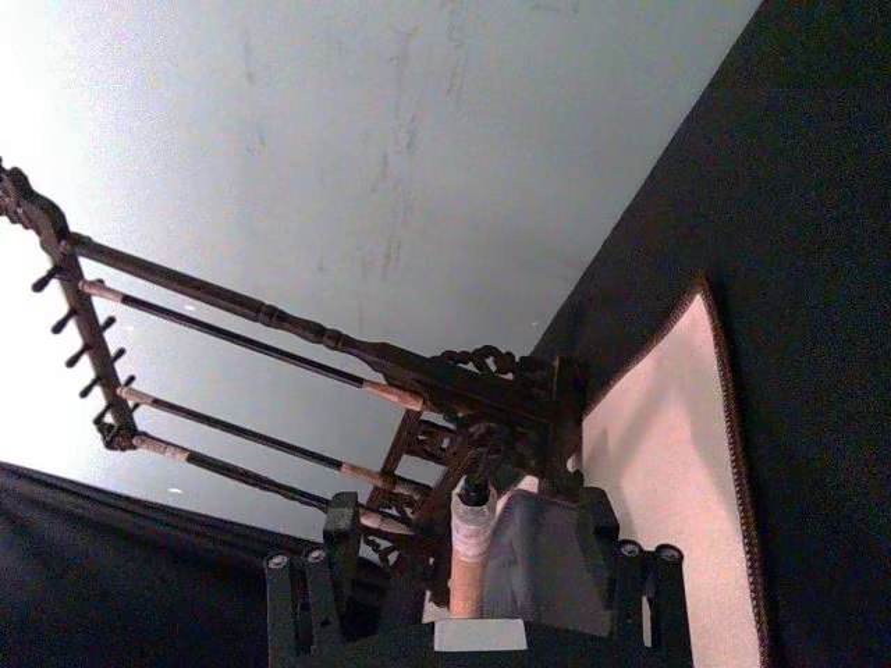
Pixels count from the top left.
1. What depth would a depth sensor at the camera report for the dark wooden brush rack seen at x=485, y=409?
Approximately 330 mm.
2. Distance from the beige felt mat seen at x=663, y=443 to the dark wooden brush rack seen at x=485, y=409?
Approximately 115 mm.
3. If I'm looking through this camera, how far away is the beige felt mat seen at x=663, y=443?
Approximately 240 mm.
